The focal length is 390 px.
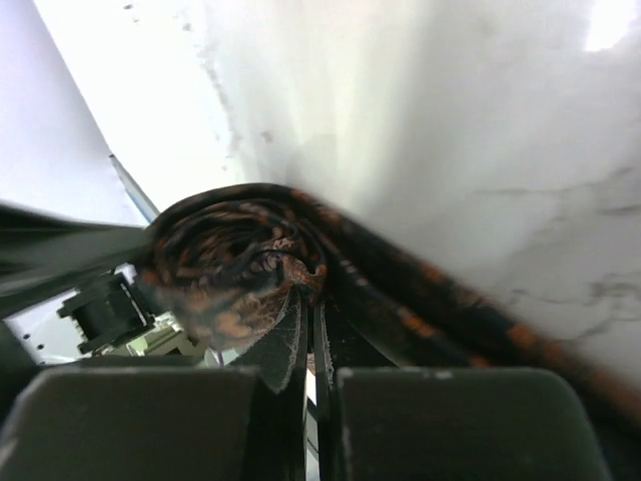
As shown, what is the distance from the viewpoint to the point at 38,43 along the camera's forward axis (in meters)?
0.55

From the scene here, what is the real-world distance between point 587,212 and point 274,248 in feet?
0.29

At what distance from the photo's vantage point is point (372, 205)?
4.28 inches

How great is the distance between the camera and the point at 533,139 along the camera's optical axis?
62 millimetres

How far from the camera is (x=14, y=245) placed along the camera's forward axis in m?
0.13

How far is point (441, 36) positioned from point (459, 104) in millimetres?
12

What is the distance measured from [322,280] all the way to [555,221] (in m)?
0.07

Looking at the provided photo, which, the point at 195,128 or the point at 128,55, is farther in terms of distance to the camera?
the point at 128,55

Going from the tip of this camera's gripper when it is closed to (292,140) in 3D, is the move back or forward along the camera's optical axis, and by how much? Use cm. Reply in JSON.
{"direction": "back", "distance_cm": 2.2}

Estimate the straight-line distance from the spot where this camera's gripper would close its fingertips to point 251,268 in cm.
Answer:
3.0

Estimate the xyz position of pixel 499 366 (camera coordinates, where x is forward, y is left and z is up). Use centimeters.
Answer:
(9.0, -4.2, -2.9)

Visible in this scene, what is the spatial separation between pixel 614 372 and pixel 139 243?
137 millimetres

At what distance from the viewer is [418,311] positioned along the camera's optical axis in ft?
0.35

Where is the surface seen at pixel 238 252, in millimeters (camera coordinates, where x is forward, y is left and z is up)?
(139, 28, -4)

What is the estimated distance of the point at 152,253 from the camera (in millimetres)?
139

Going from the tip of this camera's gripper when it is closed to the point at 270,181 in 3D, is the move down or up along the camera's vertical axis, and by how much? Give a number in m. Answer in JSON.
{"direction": "up", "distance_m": 0.045}

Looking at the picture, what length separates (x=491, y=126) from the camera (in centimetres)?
6.7

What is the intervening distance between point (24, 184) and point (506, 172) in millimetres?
769

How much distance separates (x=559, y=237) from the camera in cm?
6.7

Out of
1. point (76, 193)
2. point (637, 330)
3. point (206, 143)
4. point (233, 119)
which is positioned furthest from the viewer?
point (76, 193)

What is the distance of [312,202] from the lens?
132 millimetres

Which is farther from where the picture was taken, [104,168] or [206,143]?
[104,168]

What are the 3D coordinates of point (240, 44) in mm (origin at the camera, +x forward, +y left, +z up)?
(123, 25, 62)

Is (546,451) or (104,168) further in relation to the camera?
(104,168)

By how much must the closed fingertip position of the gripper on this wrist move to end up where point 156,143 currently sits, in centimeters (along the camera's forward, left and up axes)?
(15.4, 12.4, 9.7)

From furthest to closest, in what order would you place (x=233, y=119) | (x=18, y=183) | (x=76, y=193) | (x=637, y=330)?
(x=76, y=193)
(x=18, y=183)
(x=233, y=119)
(x=637, y=330)
